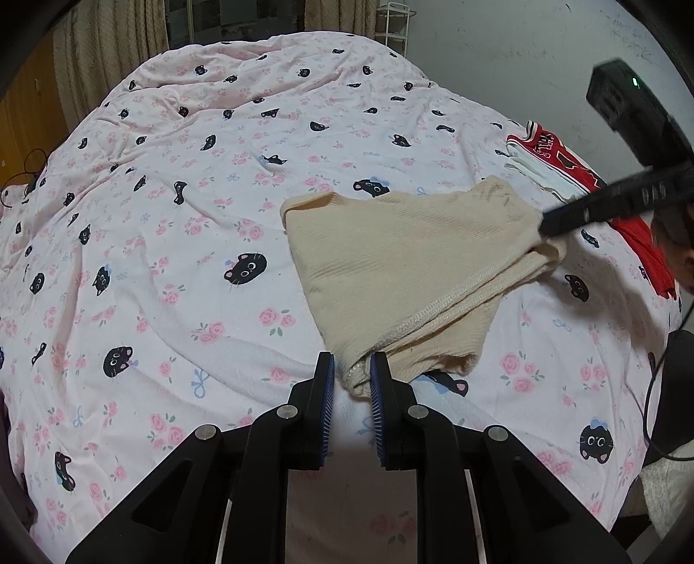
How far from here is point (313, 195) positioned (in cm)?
18.9

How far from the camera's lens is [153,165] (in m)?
0.32

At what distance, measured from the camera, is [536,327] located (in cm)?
14.8

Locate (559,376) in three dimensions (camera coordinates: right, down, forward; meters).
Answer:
(0.136, 0.054, 0.125)

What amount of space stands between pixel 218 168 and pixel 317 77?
422 millimetres

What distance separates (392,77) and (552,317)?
2.244ft

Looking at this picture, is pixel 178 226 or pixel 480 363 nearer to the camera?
pixel 480 363

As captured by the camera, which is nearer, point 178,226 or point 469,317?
point 469,317

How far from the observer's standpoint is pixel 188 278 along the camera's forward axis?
0.582 ft

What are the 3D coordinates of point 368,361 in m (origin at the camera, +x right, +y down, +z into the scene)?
(0.010, 0.033, 0.123)

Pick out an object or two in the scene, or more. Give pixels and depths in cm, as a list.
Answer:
- pink cat-print bed cover (173,195): 24.5 cm
- beige ribbed garment (412,260): 16.3 cm

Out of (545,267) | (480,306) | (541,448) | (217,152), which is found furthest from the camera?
(217,152)

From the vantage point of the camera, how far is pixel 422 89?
0.53 metres

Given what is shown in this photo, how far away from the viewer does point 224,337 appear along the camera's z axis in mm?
148

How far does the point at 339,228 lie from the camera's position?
0.587ft

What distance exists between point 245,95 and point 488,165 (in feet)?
1.72

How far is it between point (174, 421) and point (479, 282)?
19.7cm

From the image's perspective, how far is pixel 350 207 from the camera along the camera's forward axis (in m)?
0.20
